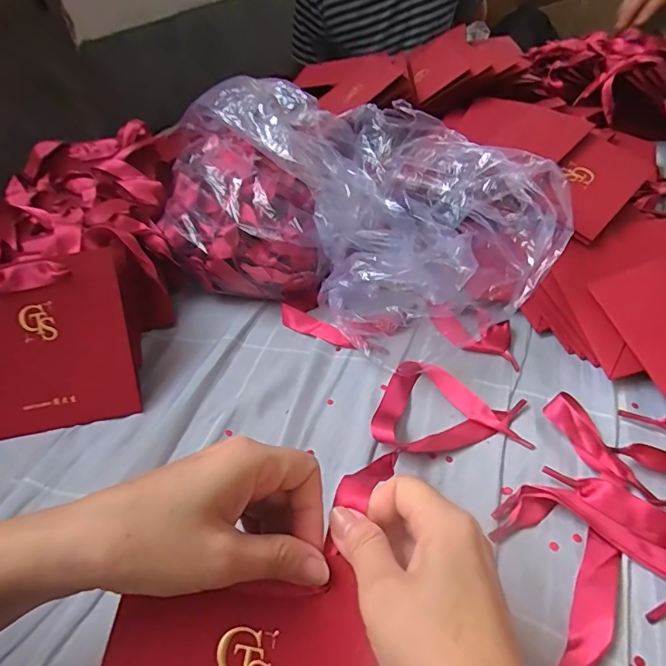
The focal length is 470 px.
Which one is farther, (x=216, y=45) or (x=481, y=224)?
(x=216, y=45)

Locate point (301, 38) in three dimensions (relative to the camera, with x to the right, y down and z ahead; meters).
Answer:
(-0.080, -0.755, 1.199)

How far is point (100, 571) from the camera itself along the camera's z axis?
0.18m

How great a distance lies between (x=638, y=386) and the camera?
1.213 feet

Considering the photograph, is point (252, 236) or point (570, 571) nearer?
point (570, 571)

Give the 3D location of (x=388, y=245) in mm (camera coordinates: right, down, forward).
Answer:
(49, -77, 411)

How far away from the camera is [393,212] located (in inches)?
16.09

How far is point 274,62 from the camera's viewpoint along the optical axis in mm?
1505

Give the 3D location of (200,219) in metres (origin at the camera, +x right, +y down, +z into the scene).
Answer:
(-0.129, -0.110, 0.455)

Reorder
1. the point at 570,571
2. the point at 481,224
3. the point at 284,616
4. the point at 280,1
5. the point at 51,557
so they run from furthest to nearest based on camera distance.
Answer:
the point at 280,1, the point at 481,224, the point at 570,571, the point at 284,616, the point at 51,557

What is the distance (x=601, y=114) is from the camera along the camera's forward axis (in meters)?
0.68

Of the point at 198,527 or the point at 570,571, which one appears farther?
the point at 570,571

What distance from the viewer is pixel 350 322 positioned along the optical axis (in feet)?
1.30

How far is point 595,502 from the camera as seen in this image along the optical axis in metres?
0.29

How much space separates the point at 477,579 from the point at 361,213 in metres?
0.34

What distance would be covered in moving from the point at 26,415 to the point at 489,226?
42.3cm

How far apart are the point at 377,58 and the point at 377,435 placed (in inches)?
19.75

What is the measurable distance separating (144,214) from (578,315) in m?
0.44

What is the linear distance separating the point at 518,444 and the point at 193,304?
346 mm

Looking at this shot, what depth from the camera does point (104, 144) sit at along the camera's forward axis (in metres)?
0.57

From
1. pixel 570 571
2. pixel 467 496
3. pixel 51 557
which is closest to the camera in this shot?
pixel 51 557

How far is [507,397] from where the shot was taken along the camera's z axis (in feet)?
1.22

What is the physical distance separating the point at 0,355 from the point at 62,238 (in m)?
0.11
